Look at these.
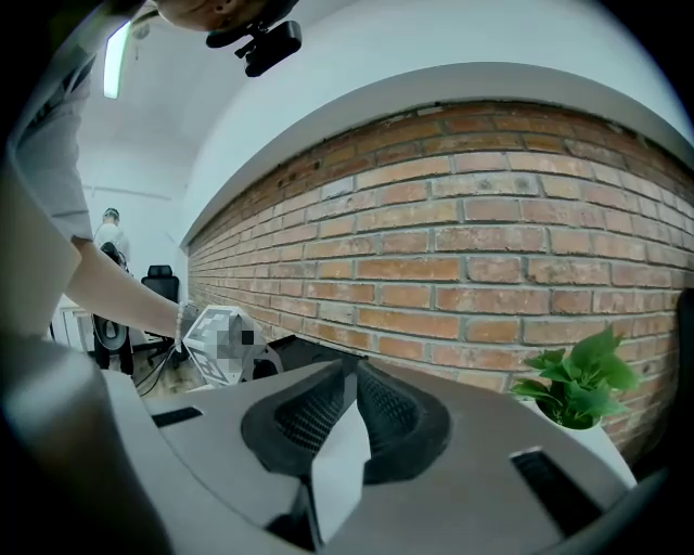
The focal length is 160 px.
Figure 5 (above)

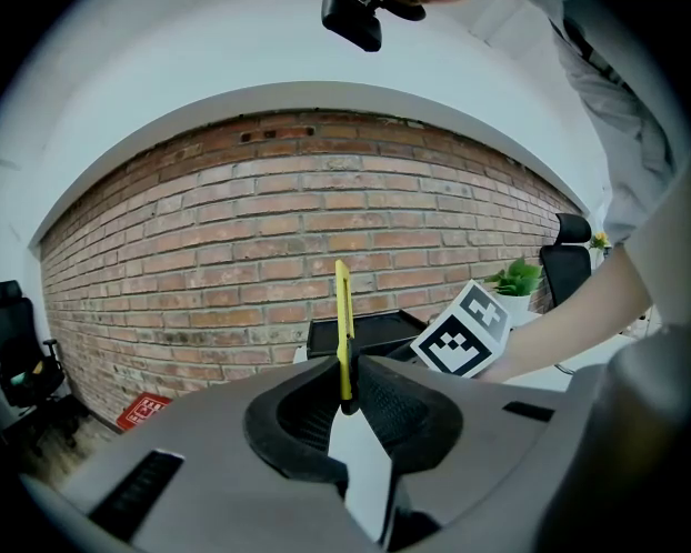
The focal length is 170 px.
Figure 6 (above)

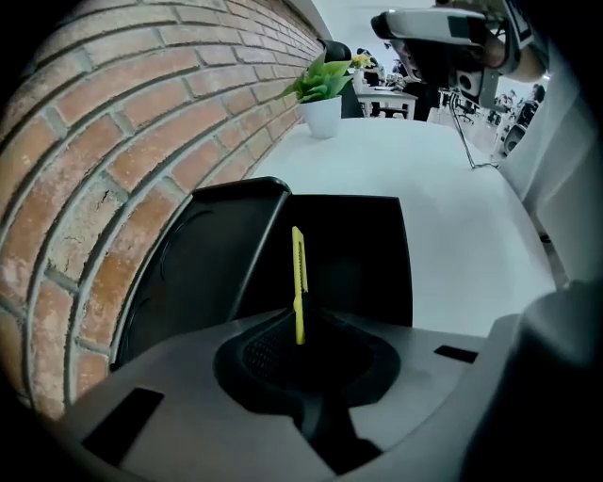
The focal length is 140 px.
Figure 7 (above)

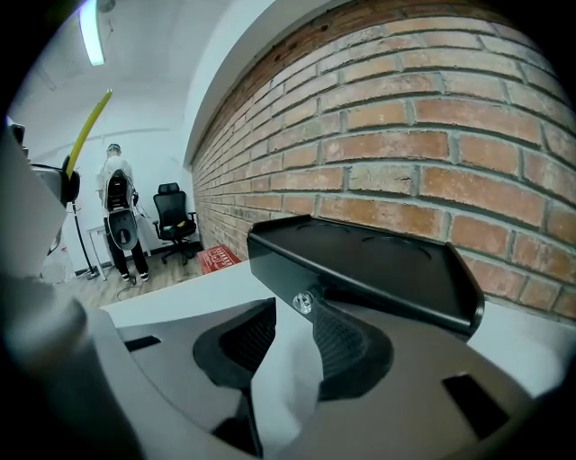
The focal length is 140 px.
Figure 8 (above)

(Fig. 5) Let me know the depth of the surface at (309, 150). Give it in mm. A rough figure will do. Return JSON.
{"result_mm": 498}
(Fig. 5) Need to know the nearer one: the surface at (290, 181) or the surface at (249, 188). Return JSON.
{"result": "surface at (290, 181)"}
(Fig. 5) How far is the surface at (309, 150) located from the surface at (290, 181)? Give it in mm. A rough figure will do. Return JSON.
{"result_mm": 136}
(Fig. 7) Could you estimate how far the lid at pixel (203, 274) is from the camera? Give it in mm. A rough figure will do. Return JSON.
{"result_mm": 93}
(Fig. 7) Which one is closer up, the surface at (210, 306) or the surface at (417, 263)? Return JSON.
{"result": "surface at (210, 306)"}
